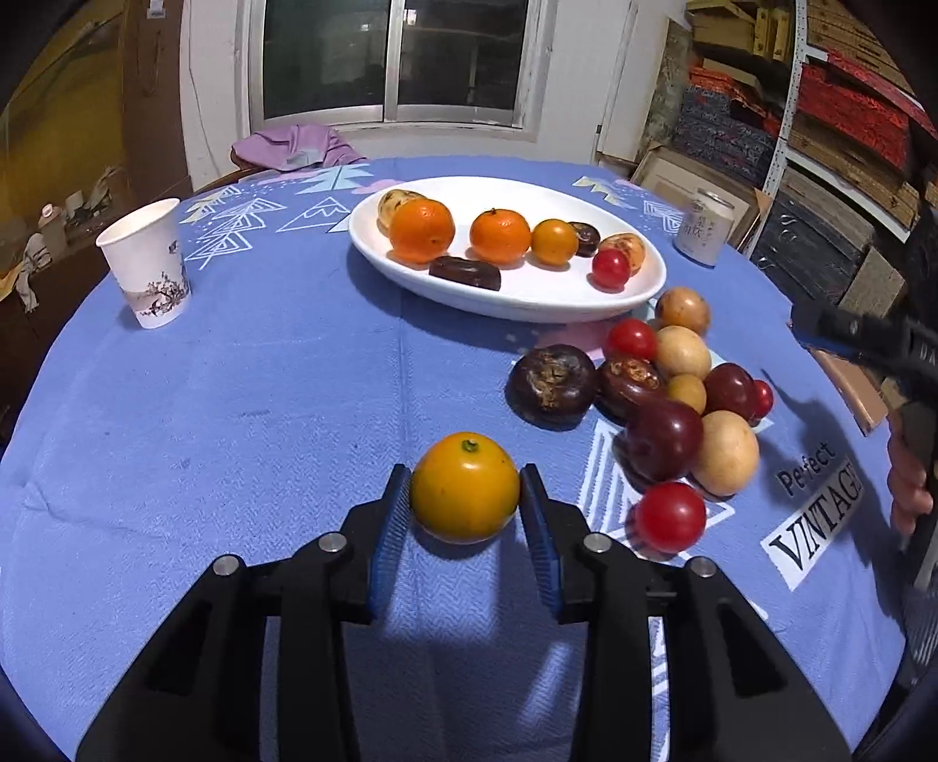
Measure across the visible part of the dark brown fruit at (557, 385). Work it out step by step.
Actual size: about 4.3 cm
Endpoints: (509, 375), (595, 394)
Size in the image = sqrt((595 - 509)^2 + (394 - 375)^2) = 88 px
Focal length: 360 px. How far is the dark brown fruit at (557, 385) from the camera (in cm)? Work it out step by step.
Depth = focal length * actual size / size in the image = 360 * 4.3 / 88 = 17.6 cm
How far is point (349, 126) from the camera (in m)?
1.053
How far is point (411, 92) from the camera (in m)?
1.053
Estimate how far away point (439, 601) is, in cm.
11.2
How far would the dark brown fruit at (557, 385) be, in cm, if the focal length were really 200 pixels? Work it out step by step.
Depth = focal length * actual size / size in the image = 200 * 4.3 / 88 = 9.8 cm
